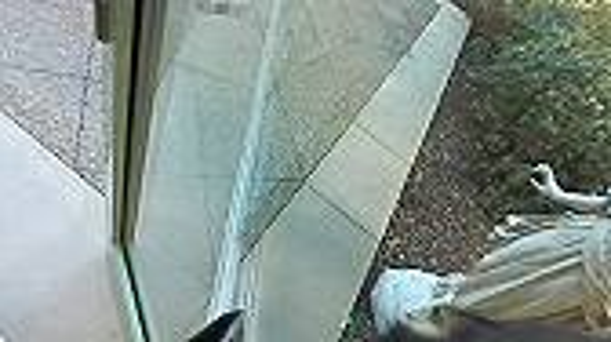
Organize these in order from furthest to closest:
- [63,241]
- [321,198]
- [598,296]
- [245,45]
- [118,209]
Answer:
1. [321,198]
2. [63,241]
3. [118,209]
4. [598,296]
5. [245,45]

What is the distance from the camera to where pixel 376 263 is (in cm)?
138.8

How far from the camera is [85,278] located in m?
1.043

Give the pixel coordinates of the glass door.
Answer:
(194, 136)

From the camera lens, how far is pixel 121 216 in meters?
0.874

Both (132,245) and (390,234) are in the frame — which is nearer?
(132,245)

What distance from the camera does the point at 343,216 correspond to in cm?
145.1

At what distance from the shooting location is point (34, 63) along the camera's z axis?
1.395m

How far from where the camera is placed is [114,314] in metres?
0.953

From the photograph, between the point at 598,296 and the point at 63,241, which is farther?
the point at 63,241

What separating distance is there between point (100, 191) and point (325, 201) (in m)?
0.875

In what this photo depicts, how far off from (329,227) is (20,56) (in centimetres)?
148.2

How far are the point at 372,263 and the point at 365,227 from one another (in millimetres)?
164

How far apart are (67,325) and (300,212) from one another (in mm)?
840

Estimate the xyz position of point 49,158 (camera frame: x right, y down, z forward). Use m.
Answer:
(-0.982, -0.048, 1.260)

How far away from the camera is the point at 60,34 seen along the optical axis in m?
1.535

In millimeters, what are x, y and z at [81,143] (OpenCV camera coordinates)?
(-855, -104, 1260)

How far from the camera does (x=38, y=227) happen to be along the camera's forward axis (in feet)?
3.678
